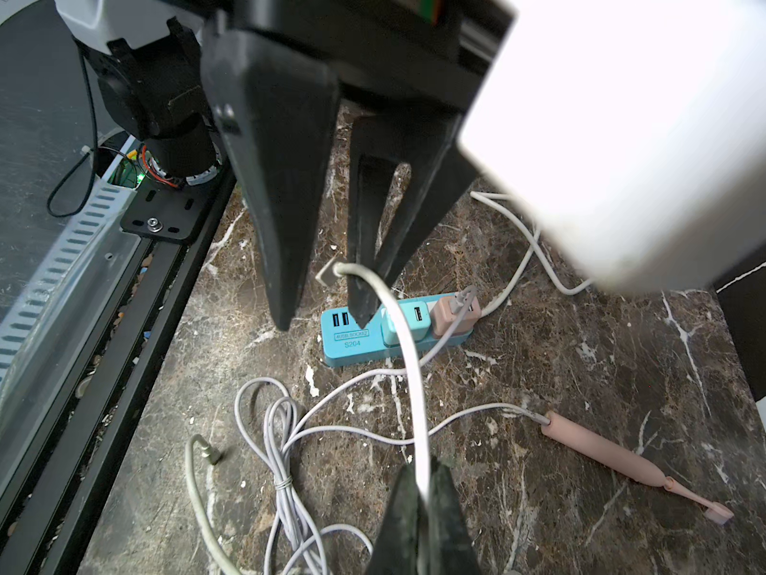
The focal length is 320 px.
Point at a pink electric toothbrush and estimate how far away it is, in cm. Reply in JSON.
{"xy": [563, 430], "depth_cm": 33.8}
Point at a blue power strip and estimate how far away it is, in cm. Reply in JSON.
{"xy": [353, 344], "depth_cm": 31.6}
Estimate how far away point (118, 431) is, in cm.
27.6
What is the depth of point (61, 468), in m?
0.259
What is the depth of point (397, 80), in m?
0.079
